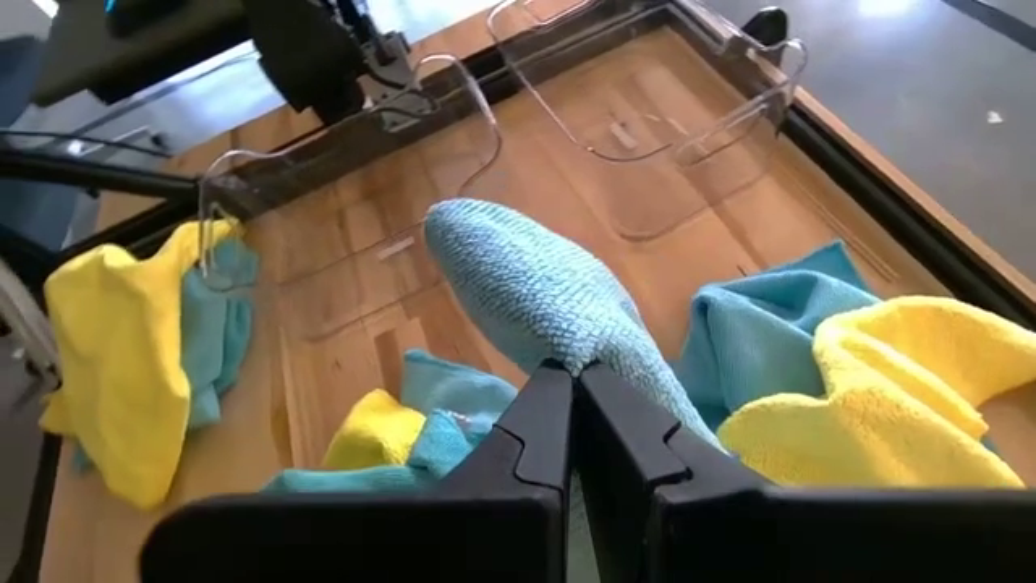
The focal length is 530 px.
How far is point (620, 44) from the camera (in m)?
0.588
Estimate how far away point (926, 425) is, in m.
0.256
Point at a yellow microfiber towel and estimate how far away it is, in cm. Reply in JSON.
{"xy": [120, 404], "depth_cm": 40.7}
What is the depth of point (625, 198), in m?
0.474
